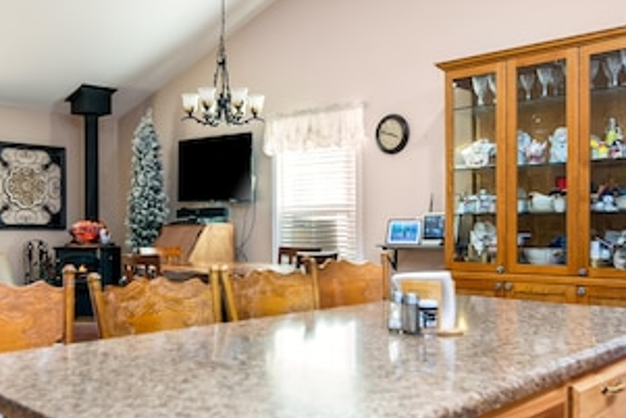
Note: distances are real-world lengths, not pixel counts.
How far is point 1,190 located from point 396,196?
162 inches

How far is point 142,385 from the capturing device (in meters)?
1.18

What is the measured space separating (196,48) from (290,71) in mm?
1213

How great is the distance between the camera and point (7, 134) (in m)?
6.59

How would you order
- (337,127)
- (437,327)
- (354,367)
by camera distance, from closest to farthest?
(354,367) < (437,327) < (337,127)

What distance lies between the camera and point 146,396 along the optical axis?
1107 millimetres

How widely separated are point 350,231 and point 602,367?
350 centimetres

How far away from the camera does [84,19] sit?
5.36 metres

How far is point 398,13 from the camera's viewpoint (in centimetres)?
490

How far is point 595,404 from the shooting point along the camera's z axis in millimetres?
1575

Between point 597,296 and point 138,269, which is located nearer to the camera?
point 597,296

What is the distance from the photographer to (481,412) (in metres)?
1.14

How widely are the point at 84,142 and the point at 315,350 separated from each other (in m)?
6.07

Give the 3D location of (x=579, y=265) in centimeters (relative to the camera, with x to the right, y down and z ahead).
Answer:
(134, 30, 354)

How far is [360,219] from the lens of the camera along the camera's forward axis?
198 inches

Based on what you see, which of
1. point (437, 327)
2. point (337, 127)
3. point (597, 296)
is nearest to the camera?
point (437, 327)

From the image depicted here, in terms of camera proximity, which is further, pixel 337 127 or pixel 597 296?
pixel 337 127

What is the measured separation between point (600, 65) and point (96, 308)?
288 cm

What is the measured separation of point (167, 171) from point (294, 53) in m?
1.88

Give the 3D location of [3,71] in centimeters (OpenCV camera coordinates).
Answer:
(-286, -126, 590)

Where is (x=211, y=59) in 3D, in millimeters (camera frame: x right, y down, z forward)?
(-998, -1423, 6355)

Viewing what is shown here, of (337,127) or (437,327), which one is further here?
(337,127)

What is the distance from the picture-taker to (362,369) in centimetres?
135
